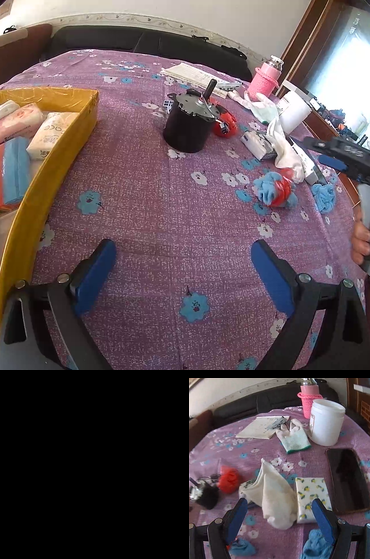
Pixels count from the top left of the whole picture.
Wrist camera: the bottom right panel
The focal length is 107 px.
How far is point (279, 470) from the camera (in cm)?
24.4
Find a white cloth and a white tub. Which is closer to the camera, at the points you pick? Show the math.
White cloth: pixel (276, 495), depth ≈ 16.5 cm
White tub: pixel (326, 424), depth ≈ 21.1 cm
Depths: 16.5 < 21.1
Closer: white cloth
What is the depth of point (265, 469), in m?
0.194
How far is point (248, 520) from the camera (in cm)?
17.9
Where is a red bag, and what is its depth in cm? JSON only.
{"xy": [229, 479], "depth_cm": 22.3}
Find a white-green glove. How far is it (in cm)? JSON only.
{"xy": [295, 438], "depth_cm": 26.8}
